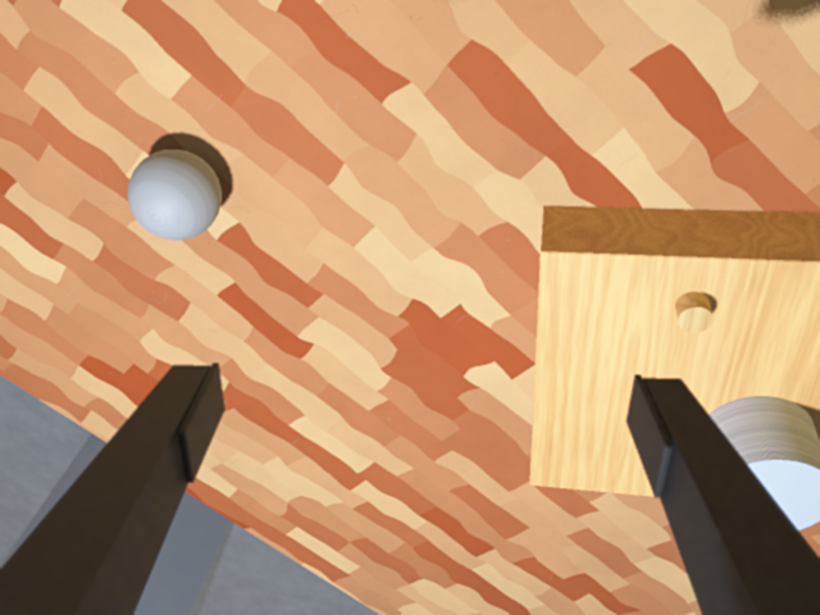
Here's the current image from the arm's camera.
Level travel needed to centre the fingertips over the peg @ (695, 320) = 12 cm
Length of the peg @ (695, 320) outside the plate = 1 cm
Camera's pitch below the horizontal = 51 deg
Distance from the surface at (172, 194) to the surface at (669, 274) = 20 cm
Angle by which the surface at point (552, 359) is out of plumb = 90 deg
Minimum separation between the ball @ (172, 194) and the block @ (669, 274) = 14 cm
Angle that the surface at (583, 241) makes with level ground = 90 deg
